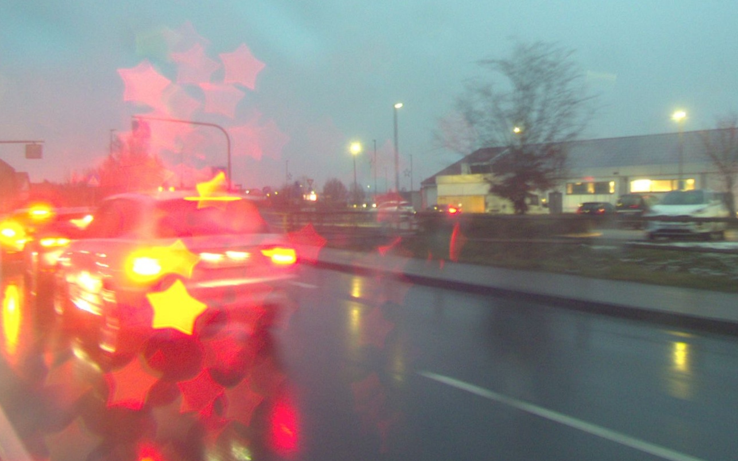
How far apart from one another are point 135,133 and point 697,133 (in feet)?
98.8

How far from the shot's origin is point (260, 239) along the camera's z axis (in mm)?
5991

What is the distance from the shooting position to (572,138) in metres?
21.3

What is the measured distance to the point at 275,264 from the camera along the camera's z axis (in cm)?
613

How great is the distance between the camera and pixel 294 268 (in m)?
6.15

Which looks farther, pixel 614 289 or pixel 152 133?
pixel 152 133

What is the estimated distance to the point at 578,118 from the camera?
18.6m

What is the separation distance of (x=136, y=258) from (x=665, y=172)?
146ft

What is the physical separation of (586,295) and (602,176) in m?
40.3

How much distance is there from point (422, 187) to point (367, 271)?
52.5 m

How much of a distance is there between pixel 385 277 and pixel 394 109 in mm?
17514

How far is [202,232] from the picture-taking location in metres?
5.65

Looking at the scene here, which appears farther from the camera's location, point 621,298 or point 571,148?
point 571,148

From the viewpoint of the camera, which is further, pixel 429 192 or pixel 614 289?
pixel 429 192

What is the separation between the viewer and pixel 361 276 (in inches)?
514

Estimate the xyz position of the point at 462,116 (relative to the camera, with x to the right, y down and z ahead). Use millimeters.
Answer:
(3487, -4126, 20820)

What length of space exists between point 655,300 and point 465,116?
44.1 ft

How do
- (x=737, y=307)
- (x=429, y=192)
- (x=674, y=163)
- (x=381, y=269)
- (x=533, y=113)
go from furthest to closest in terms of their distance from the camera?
(x=429, y=192) → (x=674, y=163) → (x=533, y=113) → (x=381, y=269) → (x=737, y=307)

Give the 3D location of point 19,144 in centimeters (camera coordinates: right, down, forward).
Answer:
(-2155, -523, 3731)

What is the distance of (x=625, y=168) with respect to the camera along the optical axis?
44.2m

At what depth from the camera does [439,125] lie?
70.9ft

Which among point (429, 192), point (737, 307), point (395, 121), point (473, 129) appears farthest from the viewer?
point (429, 192)

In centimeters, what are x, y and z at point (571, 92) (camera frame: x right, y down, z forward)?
(704, -466, 1909)
